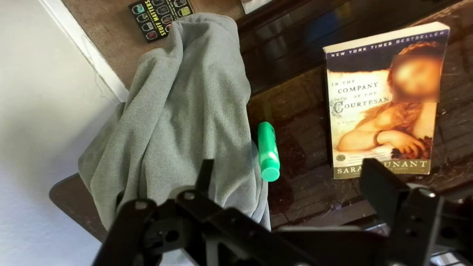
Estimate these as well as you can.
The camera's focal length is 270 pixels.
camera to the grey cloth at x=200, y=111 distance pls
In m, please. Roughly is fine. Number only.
0.38
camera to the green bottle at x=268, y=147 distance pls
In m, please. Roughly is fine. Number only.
0.34
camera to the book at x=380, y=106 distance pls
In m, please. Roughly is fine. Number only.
0.35
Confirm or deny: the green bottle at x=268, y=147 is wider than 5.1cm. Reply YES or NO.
NO
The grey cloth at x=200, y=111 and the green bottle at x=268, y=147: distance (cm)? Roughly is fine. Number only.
11
